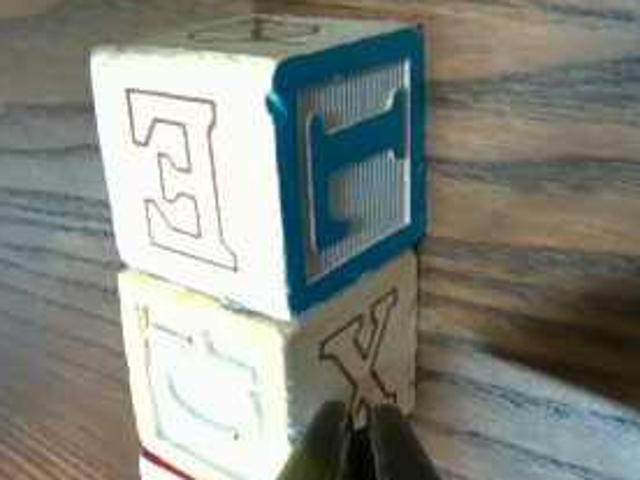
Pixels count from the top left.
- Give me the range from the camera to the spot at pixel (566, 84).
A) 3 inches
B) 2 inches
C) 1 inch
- A
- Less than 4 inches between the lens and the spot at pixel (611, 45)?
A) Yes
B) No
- A
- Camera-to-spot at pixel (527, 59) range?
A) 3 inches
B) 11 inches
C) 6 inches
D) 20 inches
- A
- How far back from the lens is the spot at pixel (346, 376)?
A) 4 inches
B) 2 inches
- A
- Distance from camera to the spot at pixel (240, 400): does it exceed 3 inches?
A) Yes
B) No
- A
